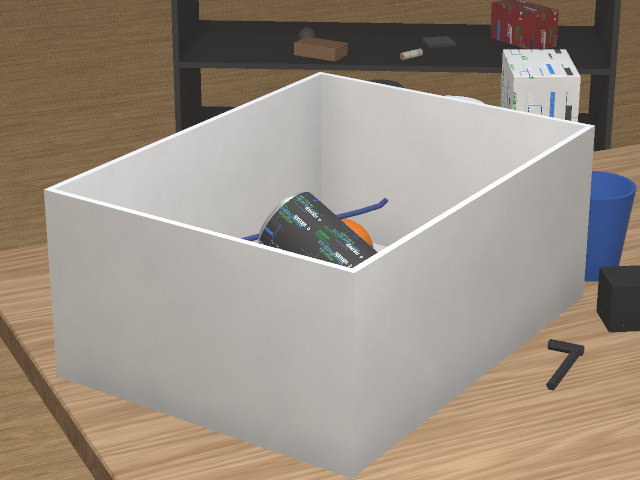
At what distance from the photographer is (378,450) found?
1.267m

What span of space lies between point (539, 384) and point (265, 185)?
36.0 cm

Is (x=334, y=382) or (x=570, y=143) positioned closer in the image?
(x=334, y=382)

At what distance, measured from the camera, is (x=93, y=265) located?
1.327 m

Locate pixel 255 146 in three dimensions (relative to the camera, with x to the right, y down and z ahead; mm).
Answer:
(-61, -89, 1561)

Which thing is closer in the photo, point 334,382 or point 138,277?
point 334,382

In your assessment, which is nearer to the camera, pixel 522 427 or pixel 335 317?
pixel 335 317

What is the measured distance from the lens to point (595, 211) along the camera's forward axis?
1542 mm

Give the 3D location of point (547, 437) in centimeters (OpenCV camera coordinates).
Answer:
(18.0, 15.6, 130.0)

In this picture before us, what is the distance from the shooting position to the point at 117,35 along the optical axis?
4.895 meters

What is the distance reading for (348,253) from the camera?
139.9 cm

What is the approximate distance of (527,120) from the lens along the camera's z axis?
4.966 ft

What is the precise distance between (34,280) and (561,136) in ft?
1.706

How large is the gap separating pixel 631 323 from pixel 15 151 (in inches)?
105.36

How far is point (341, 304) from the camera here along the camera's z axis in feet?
3.912

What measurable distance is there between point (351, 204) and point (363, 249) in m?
0.258

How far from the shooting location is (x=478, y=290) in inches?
53.31
